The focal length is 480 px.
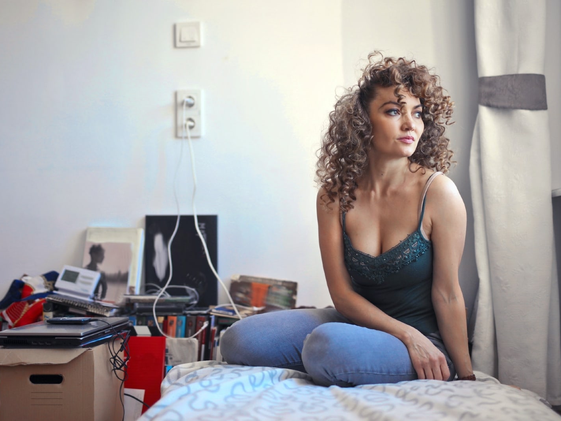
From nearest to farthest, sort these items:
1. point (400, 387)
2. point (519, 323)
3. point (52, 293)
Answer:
point (400, 387) → point (519, 323) → point (52, 293)

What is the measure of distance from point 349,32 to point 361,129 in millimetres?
827

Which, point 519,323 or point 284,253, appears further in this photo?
point 284,253

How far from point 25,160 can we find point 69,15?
673mm

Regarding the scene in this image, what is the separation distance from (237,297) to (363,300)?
830mm

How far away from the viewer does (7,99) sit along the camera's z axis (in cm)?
216

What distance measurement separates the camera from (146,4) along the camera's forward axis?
2.11 metres

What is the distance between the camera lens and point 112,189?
2.10 metres

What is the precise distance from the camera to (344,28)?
2.01m

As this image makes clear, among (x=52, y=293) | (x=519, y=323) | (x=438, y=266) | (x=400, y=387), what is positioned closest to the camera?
(x=400, y=387)

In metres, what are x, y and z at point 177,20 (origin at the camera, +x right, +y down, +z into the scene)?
(-0.45, -0.82, 2.09)

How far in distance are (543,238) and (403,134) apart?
2.42 feet

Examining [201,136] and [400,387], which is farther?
[201,136]

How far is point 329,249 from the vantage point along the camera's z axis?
1.35 m

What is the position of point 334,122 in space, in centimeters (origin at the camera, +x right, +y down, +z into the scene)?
(16, -26, 142)

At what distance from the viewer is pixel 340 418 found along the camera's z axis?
836 millimetres

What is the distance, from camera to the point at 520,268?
1665mm

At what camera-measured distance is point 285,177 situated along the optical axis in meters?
2.03

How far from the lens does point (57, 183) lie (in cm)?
213

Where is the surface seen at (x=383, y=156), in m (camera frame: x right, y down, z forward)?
(0.29, -0.15, 1.38)

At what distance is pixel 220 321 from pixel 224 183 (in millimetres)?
578

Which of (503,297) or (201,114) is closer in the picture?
(503,297)

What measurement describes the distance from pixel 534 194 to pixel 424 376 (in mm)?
914
